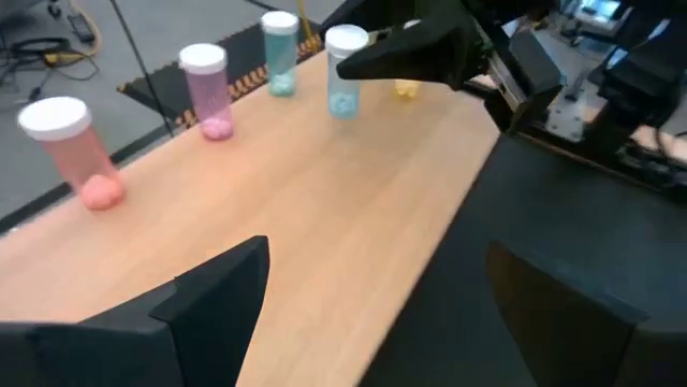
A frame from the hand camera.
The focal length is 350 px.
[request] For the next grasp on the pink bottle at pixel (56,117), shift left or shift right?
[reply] My answer: left.
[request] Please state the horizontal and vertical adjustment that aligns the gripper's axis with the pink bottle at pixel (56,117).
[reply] In gripper coordinates, pointing the fingers straight at the pink bottle at pixel (56,117) calls for a shift of 148 millimetres left and 35 millimetres up.
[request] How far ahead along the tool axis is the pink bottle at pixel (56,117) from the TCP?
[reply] The pink bottle at pixel (56,117) is 69 millimetres ahead.
